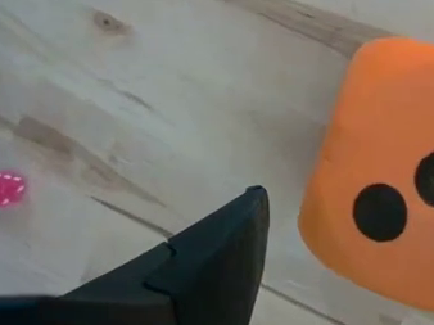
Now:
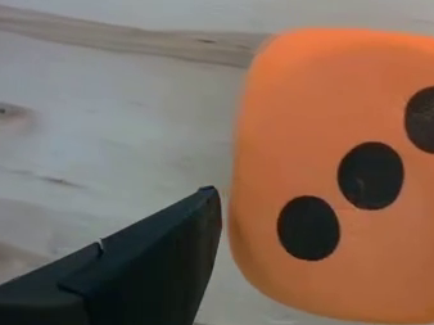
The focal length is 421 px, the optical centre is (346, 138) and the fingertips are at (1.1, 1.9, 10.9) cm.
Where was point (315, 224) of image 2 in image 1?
[386, 210]
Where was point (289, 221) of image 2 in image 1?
[364, 203]
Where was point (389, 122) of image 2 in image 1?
out of view
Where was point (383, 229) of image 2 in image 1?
out of view
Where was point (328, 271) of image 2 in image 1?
[388, 253]
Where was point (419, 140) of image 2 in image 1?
out of view
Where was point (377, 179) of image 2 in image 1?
out of view
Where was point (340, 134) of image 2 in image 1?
[426, 137]
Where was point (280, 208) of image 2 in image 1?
[359, 190]
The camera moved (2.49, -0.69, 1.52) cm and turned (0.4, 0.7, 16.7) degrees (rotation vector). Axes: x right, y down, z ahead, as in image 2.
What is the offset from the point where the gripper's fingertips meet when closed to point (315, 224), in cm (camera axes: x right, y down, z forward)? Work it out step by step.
Match in image 1: (386, 210)
Lens distortion: small
Without the rotation = (386, 210) rotated by (-0.4, -0.7, -16.7) degrees = (400, 199)
Parallax in x = 400 - 315 = 85 px
Pixels from centre = 400 - 346 = 54 px
Depth = (focal length × move right - pixels from centre × move ahead) / parallax = (421 × 2.49 - 54 × 1.52) / 85 = (1048.29 - 82.08) / 85 = 966.21 / 85 = 11.4 cm
Right of the camera = (x - centre x) × depth / focal length = (315 - 346) × 11.4 / 421 = -0.8 cm
Down from the camera = (y - centre y) × depth / focal length = (224 - 138) × 11.4 / 421 = 2.3 cm
From the fingertips = (right, down, depth) - fingertips = (-0.8, 2.3, 11.4) - (1.1, 1.9, 10.9) = (-1.9, 0.4, 0.5) cm
Would closing now pinch that exact spot? yes
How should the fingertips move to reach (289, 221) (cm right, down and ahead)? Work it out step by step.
Match in image 1: (364, 203)
Lens distortion: small
Without the rotation = (364, 203) rotated by (-0.4, -0.7, -16.7) degrees = (377, 199)
Parallax in x = 377 - 289 = 88 px
Pixels from centre = 377 - 346 = 31 px
Depth = (focal length × move right - pixels from centre × move ahead) / parallax = (421 × 2.49 - 31 × 1.52) / 88 = (1048.29 - 47.12) / 88 = 1001.17 / 88 = 11.4 cm
Right of the camera = (x - centre x) × depth / focal length = (289 - 346) × 11.4 / 421 = -1.5 cm
Down from the camera = (y - centre y) × depth / focal length = (221 - 138) × 11.4 / 421 = 2.2 cm
From the fingertips = (right, down, depth) - fingertips = (-1.5, 2.2, 11.4) - (1.1, 1.9, 10.9) = (-2.6, 0.3, 0.5) cm
Would closing now pinch that exact spot? maybe
